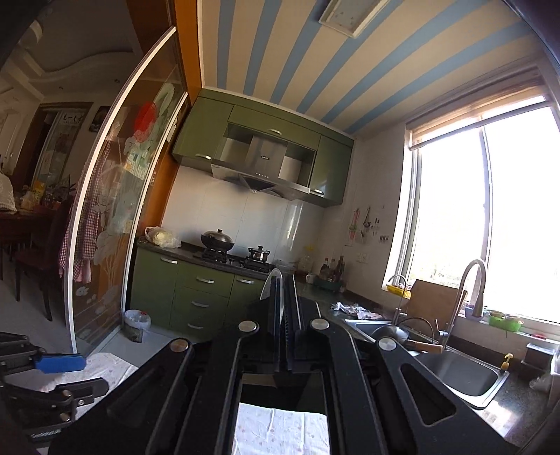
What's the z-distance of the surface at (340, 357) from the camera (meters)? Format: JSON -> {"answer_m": 0.06}
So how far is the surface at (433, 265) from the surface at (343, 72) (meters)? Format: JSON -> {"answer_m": 1.50}
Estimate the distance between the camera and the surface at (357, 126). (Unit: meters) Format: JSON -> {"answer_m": 1.91}
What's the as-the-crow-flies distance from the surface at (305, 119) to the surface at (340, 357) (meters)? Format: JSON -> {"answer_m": 2.30}
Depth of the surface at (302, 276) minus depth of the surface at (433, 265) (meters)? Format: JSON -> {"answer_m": 1.12}
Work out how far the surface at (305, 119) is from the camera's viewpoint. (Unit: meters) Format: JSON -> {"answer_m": 2.01}
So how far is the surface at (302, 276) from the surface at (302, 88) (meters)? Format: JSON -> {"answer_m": 1.85}
